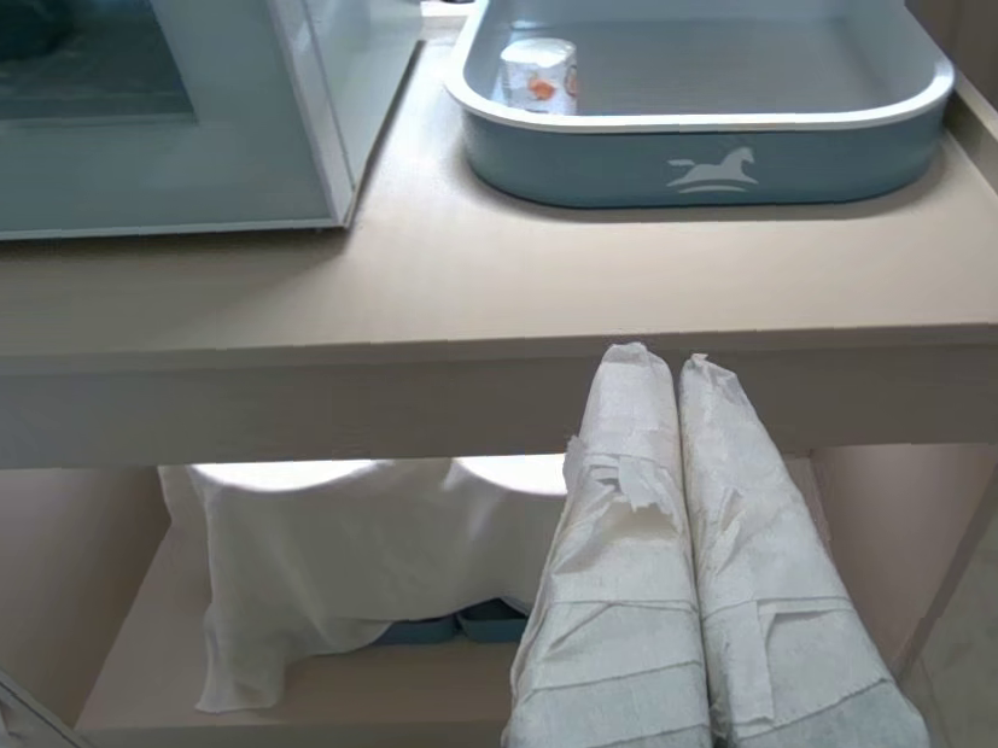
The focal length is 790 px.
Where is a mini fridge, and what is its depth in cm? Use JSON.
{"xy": [47, 118], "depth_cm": 42.4}
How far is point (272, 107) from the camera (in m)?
0.42
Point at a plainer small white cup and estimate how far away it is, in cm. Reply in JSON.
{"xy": [535, 58], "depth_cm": 51.6}
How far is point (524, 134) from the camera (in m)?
0.48
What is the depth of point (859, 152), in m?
0.48
